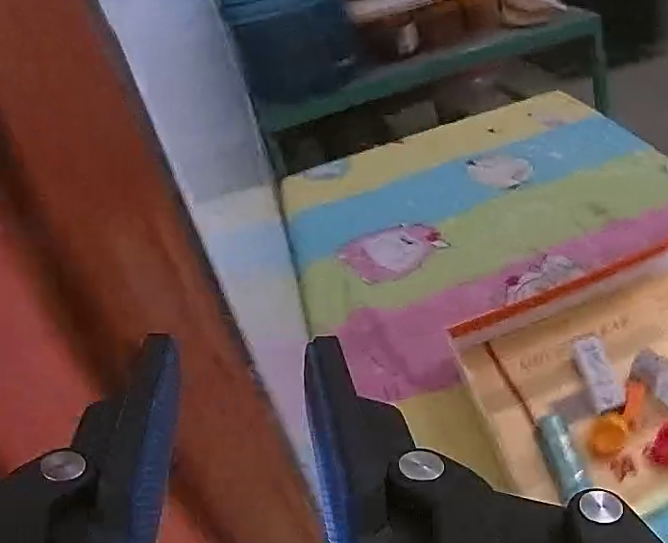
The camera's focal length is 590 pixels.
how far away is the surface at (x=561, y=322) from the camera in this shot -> Close to 521 millimetres.
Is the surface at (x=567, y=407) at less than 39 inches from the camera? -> yes
